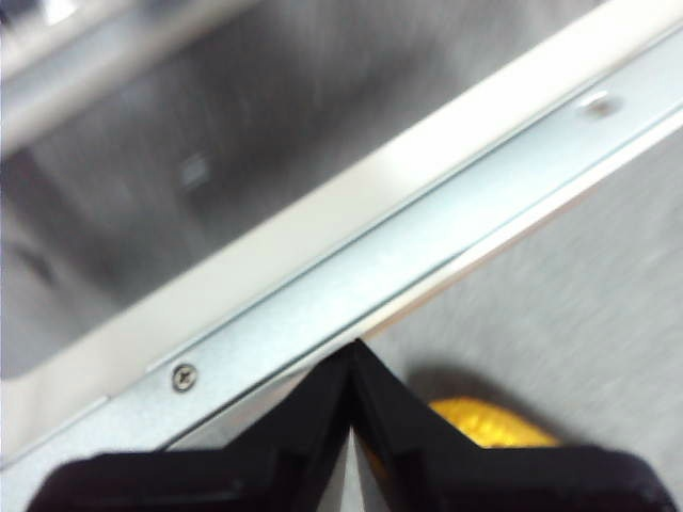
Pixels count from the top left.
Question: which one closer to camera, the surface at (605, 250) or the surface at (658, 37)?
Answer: The surface at (658, 37) is the nearer one.

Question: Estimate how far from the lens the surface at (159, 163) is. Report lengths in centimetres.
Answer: It's about 22.6 centimetres away.

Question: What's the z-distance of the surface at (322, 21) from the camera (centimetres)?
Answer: Estimated at 22.6 centimetres.

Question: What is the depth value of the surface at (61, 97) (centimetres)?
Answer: 22.0 centimetres from the camera.

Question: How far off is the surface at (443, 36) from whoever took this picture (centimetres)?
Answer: 22.6 centimetres, roughly.

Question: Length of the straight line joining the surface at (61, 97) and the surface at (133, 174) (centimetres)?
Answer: They're about 4.6 centimetres apart.

